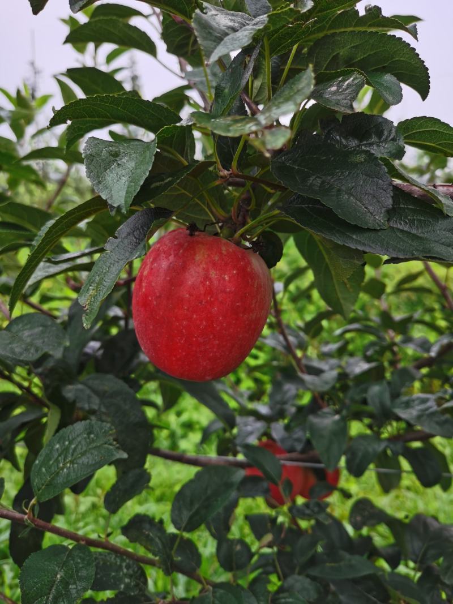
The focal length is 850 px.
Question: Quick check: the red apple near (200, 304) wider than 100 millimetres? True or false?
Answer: false

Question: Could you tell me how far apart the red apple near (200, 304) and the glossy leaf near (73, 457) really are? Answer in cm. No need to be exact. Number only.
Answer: 13

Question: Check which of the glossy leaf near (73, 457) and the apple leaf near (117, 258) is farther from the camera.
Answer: glossy leaf

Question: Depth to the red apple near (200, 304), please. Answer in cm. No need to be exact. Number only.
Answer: 48

